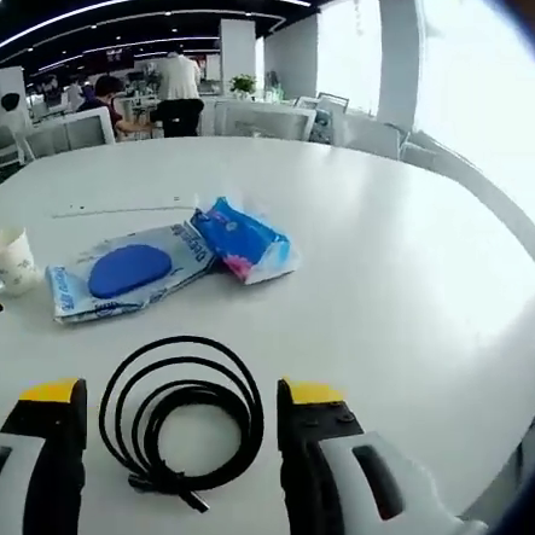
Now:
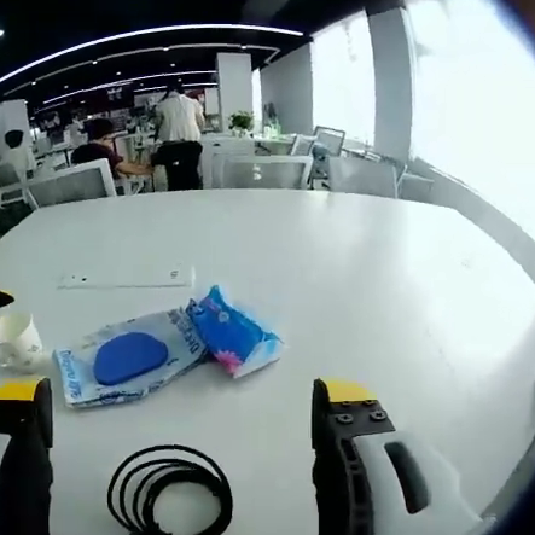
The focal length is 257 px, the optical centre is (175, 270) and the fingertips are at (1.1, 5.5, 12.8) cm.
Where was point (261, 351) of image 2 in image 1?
[274, 254]
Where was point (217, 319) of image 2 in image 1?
[225, 228]
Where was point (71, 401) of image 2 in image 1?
[62, 314]
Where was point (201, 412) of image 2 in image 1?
[209, 323]
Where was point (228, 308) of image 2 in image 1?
[237, 215]
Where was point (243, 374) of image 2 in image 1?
[255, 282]
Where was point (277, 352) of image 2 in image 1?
[291, 260]
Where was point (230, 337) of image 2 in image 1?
[239, 242]
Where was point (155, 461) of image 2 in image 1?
[157, 368]
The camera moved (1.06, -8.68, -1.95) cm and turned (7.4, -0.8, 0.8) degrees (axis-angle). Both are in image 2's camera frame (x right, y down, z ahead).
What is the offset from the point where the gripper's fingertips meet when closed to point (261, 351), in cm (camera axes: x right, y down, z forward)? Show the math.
Match in image 1: (274, 254)
Lens distortion: too large to triangulate
Estimated depth: about 31.1 cm
Right of the camera: about 11.2 cm
Down from the camera: about 10.6 cm
Offset = (right, down, depth) - fingertips = (11.2, 10.6, 31.1) - (1.1, 5.5, 12.8) = (10.1, 5.1, 18.3) cm
Between the fingers? no
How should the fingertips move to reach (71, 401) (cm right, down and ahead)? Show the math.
Match in image 1: (62, 314)
Lens distortion: too large to triangulate
Estimated depth: about 29.2 cm
Right of the camera: about -13.9 cm
Down from the camera: about 17.7 cm
Offset = (right, down, depth) - fingertips = (-13.9, 17.7, 29.2) - (1.1, 5.5, 12.8) = (-15.0, 12.2, 16.4) cm
Between the fingers? no
